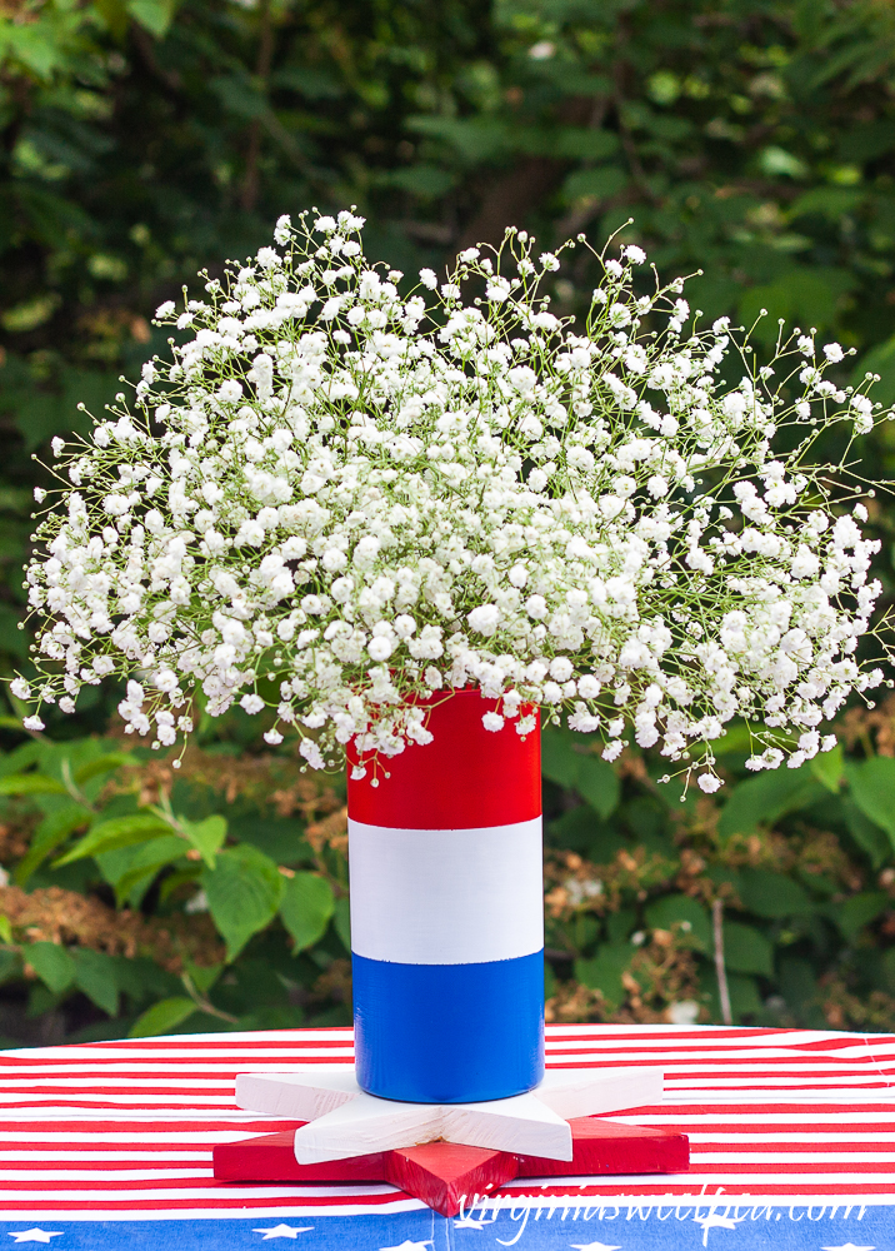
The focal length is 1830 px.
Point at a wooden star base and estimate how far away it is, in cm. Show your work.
Position in the image: (458, 1161)
Endpoints: (218, 1169), (686, 1154)
Size in pixels = √((686 - 218)² + (1169 - 1154)²) = 468 px
Real size ≈ 23.2 cm
Depth = focal length · real size / size in pixels = 1830 · 23.2 / 468 = 90.7 cm
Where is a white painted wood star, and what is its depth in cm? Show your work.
Position in the image: (431, 1121)
Endpoints: (240, 1106), (660, 1099)
Size in pixels = √((660 - 240)² + (1106 - 1099)²) = 420 px
Real size ≈ 20.5 cm
Depth = focal length · real size / size in pixels = 1830 · 20.5 / 420 = 89.3 cm
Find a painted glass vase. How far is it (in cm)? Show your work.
Position in the image: (449, 912)
Endpoints: (441, 1100), (460, 691)
Size in pixels = √((460 - 441)² + (1100 - 691)²) = 409 px
Real size ≈ 19.8 cm
Depth = focal length · real size / size in pixels = 1830 · 19.8 / 409 = 88.6 cm
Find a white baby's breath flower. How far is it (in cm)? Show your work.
Position in the image: (460, 517)
Endpoints: (60, 498), (873, 542)
Size in pixels = √((873 - 60)² + (542 - 498)²) = 814 px
Real size ≈ 38.5 cm
Depth = focal length · real size / size in pixels = 1830 · 38.5 / 814 = 86.6 cm
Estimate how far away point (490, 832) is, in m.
0.886
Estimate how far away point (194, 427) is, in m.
0.866
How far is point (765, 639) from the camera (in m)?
0.845
